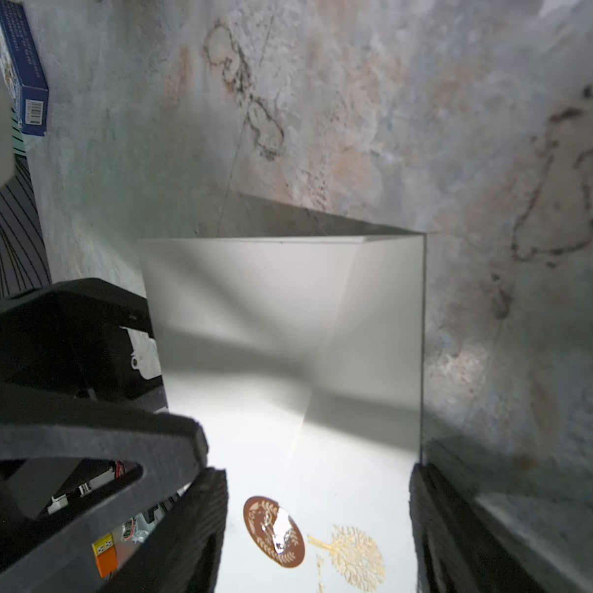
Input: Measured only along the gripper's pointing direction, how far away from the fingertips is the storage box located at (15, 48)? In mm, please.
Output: 239 mm
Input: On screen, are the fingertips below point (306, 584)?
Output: no
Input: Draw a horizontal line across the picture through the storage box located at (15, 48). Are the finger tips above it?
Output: no
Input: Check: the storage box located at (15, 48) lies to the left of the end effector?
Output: yes
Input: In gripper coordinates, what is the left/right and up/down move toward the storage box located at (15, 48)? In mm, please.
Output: 229 mm to the left, 131 mm up
